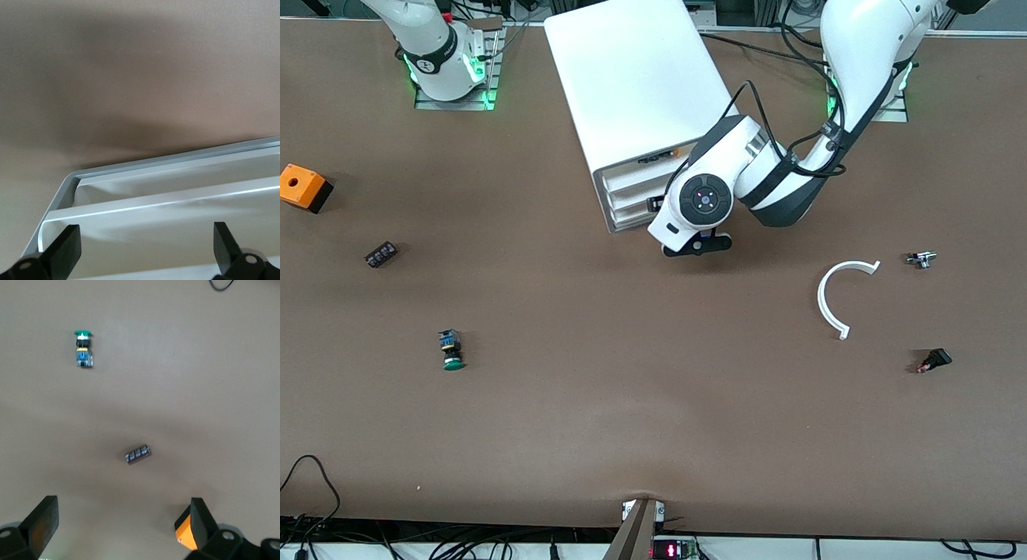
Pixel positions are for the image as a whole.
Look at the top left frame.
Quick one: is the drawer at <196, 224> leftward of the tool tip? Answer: No.
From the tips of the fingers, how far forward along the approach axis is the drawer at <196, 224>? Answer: 3.6 cm.
